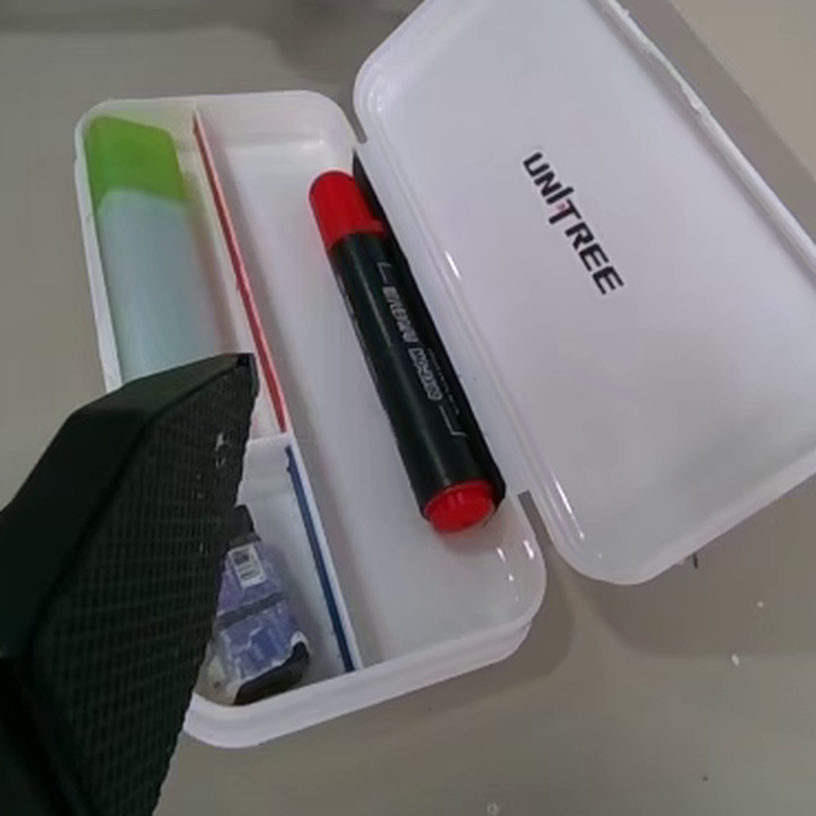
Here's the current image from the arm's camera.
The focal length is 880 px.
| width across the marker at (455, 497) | 0.7 inches |
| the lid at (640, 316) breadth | 3.6 inches |
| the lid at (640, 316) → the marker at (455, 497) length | 2.5 inches |
